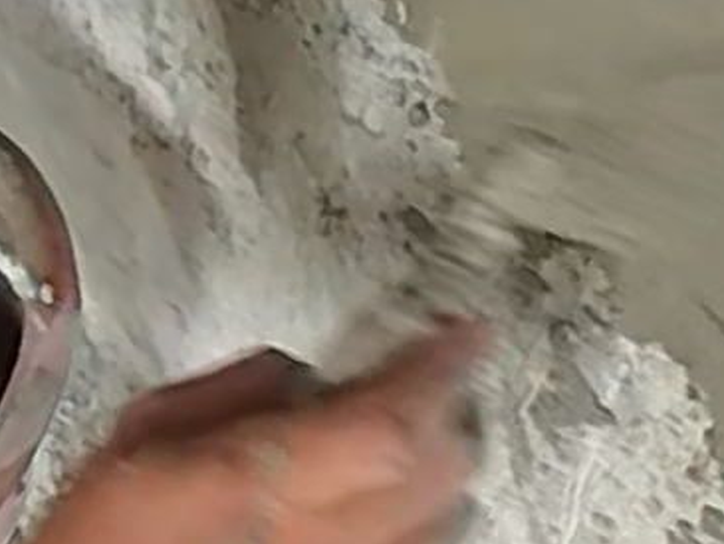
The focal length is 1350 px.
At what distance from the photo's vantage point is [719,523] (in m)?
0.45

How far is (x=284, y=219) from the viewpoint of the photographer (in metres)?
0.64

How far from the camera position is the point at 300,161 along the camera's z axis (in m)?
0.58

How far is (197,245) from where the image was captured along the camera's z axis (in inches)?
31.09

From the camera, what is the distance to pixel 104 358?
129.5 centimetres

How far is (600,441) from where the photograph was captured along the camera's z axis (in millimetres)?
485

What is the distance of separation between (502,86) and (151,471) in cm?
13.6

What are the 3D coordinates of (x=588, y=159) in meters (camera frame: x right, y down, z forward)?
(0.056, -0.028, 0.338)

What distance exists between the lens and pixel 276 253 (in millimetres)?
677

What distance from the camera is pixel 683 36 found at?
298 mm

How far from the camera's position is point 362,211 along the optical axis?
0.55 meters

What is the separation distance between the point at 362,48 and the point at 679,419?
165mm

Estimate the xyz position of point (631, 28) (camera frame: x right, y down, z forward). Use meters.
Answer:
(0.061, -0.055, 0.307)

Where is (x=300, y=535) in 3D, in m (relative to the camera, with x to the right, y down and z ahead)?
(-0.015, 0.066, 0.339)

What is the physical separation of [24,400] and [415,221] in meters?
0.21
